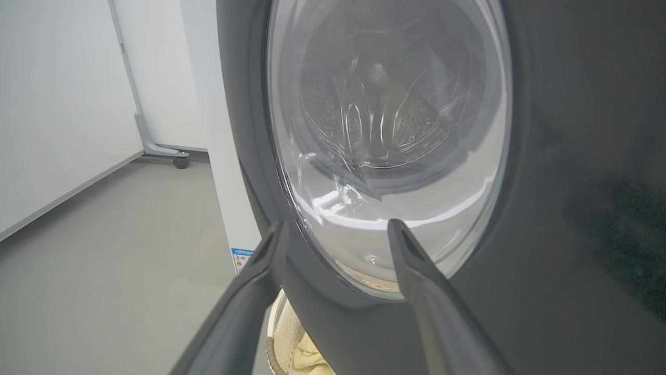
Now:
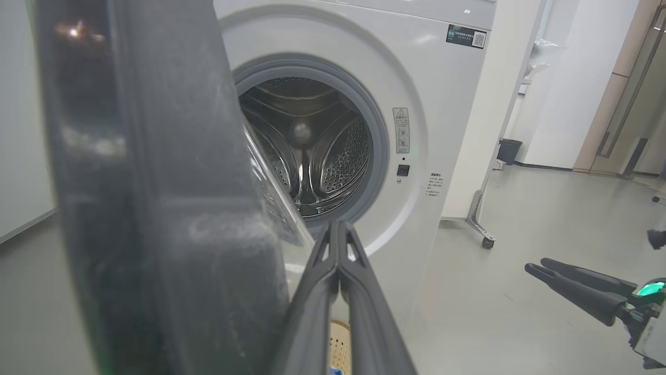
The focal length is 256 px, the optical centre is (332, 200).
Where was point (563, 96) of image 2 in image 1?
out of view
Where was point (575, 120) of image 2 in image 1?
out of view
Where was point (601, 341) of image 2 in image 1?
out of view
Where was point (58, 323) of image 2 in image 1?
[140, 266]
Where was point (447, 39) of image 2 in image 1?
out of view
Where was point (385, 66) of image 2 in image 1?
out of view
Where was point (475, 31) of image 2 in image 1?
out of view
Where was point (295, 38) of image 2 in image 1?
out of view
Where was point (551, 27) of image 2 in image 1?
out of view
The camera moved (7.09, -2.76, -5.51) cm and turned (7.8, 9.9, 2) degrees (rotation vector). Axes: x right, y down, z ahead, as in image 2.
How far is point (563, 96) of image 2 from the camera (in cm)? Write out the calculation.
Match in image 1: out of view, so can't triangulate
Depth by eye ≈ 274.9 cm
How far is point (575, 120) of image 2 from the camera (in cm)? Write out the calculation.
Match in image 1: out of view, so can't triangulate
Depth by eye ≈ 285.8 cm
